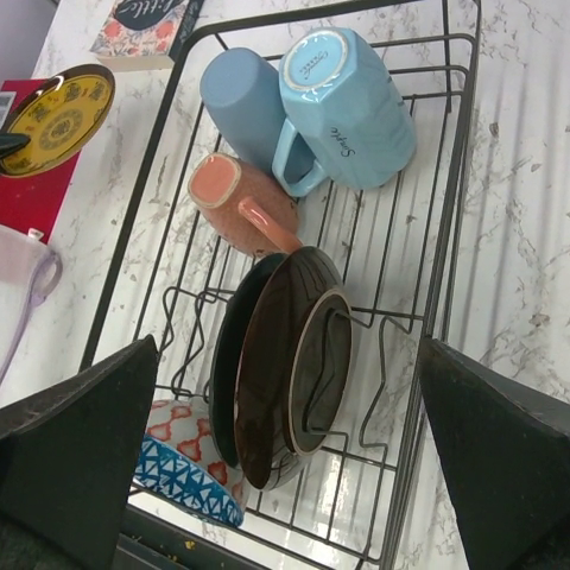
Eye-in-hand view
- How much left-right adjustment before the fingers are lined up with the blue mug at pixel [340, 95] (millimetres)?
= right by 34
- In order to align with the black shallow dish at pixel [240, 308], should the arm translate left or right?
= left
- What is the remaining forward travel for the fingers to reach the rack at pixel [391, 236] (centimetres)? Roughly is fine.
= 21
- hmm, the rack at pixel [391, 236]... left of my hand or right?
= right
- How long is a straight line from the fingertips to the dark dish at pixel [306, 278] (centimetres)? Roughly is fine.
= 13
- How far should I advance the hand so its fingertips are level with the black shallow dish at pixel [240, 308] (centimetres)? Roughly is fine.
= 9
